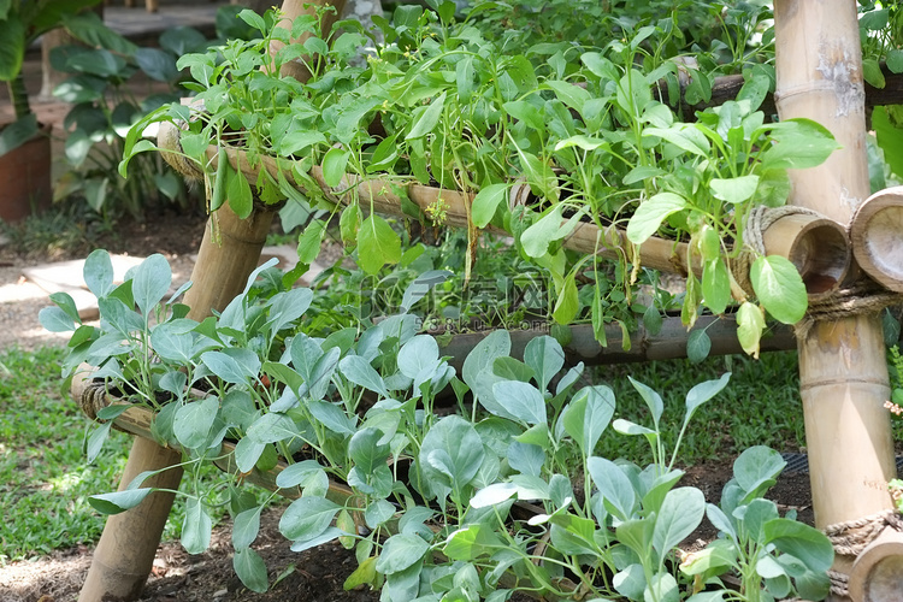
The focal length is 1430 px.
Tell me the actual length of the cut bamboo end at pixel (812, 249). 0.11m
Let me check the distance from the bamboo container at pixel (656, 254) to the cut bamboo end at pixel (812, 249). 0.20m
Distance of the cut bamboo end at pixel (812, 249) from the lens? 1.83m
